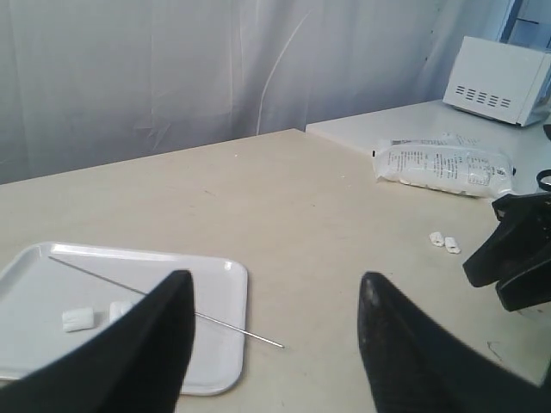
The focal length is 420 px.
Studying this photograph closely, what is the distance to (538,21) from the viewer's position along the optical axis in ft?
8.943

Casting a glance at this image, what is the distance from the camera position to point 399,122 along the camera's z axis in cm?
128.7

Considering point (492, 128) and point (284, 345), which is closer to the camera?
point (284, 345)

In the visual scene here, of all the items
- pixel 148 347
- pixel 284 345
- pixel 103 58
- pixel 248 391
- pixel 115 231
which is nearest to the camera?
pixel 148 347

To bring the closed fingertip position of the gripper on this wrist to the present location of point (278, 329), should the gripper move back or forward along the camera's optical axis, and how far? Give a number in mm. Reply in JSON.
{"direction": "forward", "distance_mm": 328}

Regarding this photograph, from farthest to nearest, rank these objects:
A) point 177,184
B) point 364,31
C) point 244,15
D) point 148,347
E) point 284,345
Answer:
point 364,31, point 244,15, point 177,184, point 284,345, point 148,347

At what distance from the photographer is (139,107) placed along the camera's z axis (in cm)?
88.1

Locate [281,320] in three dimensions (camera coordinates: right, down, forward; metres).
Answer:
(0.008, 0.145, 0.460)

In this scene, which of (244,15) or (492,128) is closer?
(244,15)

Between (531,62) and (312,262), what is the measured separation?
1.214 meters

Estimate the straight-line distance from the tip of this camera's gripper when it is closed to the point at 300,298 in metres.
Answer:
0.391

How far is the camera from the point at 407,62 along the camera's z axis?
1634mm

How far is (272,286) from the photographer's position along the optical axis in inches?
20.06

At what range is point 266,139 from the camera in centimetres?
101.4

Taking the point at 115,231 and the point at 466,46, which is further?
the point at 466,46

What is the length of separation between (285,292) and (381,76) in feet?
4.029

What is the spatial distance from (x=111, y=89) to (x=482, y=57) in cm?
123.2

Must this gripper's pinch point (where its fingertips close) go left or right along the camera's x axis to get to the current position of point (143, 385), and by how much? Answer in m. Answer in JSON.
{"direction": "left", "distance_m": 0.026}

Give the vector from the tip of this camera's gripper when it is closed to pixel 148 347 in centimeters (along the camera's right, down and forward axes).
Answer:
(-2.6, -0.1, -3.8)

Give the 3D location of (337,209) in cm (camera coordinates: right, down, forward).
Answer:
(10.7, 3.9, 72.2)

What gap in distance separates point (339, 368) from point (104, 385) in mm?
387

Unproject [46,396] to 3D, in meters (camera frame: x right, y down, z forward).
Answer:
(-0.032, 0.030, 0.061)

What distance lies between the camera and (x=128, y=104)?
0.861m

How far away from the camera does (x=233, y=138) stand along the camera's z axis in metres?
1.124

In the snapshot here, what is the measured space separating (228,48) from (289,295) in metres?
0.682

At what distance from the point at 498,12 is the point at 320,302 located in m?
2.068

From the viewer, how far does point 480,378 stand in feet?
0.228
